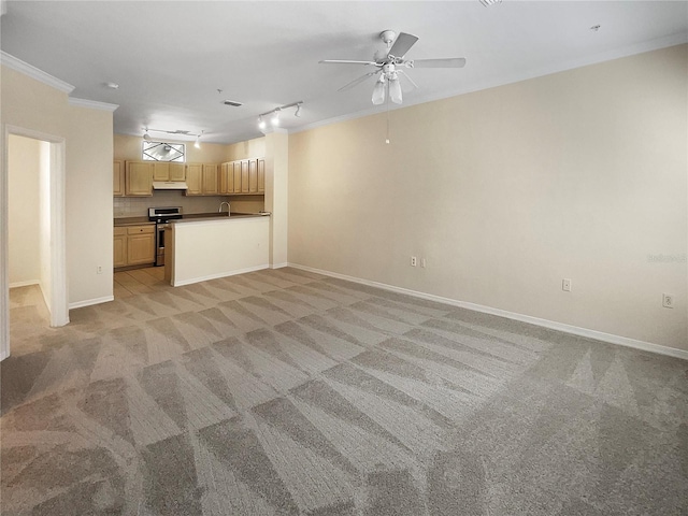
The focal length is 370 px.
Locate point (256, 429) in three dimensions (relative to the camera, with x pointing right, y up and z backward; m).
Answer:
(-0.55, -1.08, -2.35)

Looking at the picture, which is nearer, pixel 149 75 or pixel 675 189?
pixel 675 189

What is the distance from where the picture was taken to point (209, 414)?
2.51 m

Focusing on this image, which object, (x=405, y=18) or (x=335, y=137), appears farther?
(x=335, y=137)

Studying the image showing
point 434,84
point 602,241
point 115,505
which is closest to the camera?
point 115,505

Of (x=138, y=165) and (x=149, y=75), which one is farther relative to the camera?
(x=138, y=165)

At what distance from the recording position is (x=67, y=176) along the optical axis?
15.4 ft

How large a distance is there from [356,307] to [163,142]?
626 cm

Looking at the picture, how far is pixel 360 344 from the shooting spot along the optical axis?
3738 millimetres

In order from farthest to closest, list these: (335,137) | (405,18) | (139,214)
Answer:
1. (139,214)
2. (335,137)
3. (405,18)

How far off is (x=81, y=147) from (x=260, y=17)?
11.1ft

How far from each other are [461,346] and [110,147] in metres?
5.17

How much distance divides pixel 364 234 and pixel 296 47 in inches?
128

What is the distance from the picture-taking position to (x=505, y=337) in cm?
395

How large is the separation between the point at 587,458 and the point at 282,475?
173 centimetres

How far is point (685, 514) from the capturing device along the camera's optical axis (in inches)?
68.8

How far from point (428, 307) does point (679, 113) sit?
3.17 m

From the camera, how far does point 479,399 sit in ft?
9.02

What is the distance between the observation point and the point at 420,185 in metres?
5.32

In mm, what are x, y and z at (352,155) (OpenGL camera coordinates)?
(135, 1720, -6223)

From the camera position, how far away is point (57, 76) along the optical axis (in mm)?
4047

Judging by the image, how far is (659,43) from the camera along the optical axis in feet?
11.0

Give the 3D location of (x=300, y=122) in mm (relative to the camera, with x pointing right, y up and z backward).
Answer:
(-783, 2445, -6676)
